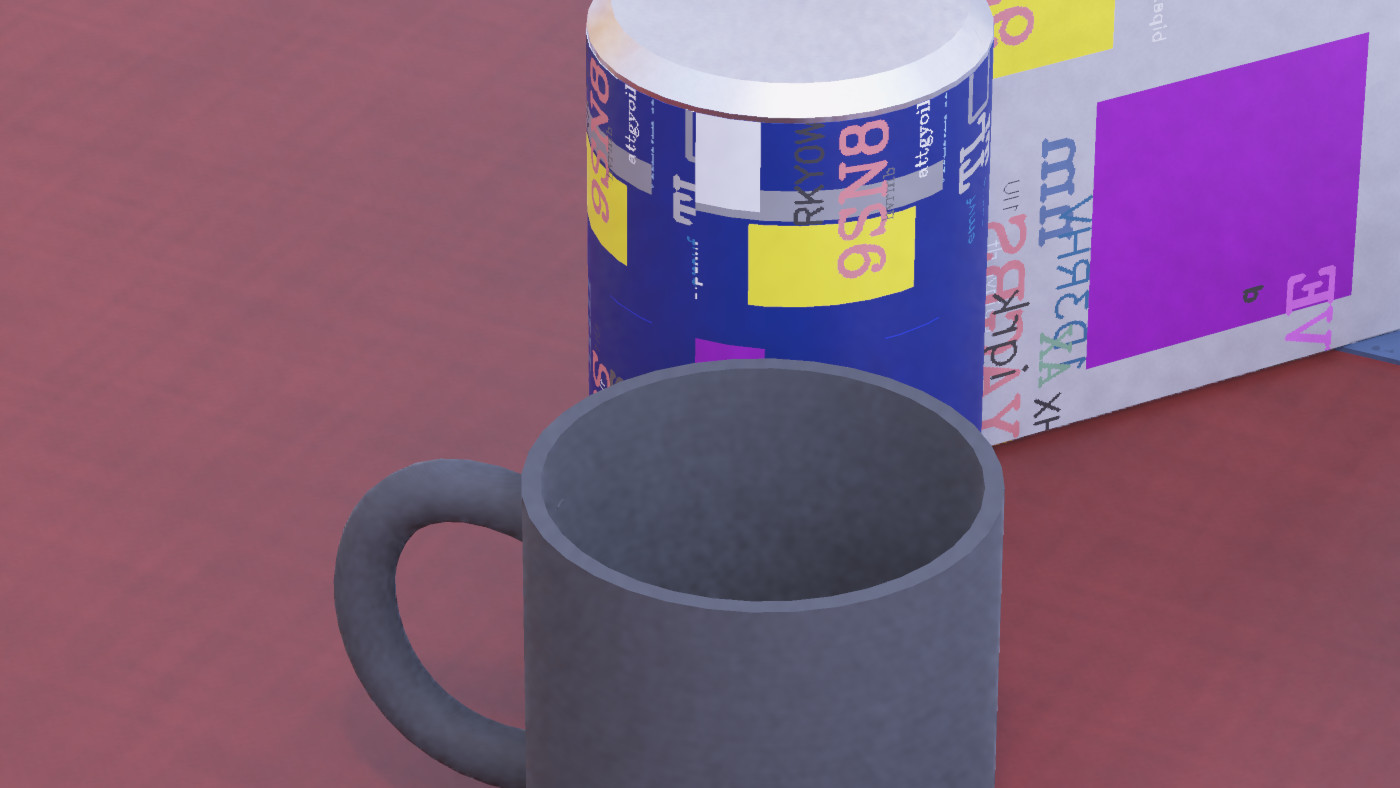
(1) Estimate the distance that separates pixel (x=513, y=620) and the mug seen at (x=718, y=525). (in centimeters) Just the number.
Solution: 8.4
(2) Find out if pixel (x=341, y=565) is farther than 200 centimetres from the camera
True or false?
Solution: False
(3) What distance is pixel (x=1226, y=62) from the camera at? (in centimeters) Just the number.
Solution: 104.7
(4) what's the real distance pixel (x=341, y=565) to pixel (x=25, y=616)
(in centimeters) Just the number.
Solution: 10.2
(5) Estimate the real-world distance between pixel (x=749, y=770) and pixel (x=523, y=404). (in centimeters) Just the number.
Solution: 20.9
